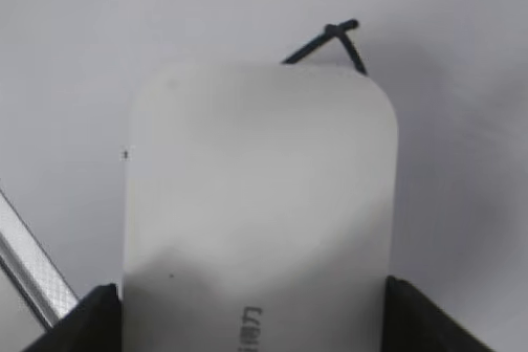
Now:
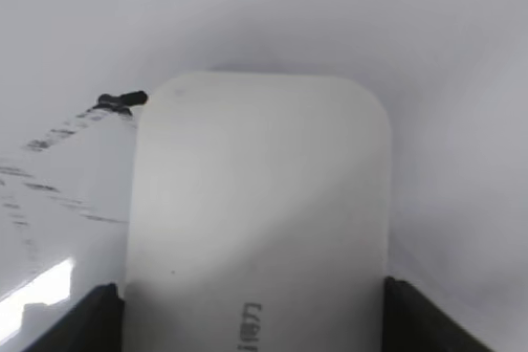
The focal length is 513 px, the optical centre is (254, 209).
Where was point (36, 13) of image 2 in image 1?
out of view
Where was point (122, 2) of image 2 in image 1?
out of view
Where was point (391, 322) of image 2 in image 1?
on the gripper
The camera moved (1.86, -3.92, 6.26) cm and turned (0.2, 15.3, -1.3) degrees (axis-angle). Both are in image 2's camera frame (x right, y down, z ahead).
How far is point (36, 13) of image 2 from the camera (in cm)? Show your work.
In image 1: out of view, so can't triangulate
Estimated depth ≈ 14.1 cm
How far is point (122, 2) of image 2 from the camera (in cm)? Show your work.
In image 1: out of view, so can't triangulate
Estimated depth ≈ 14.4 cm
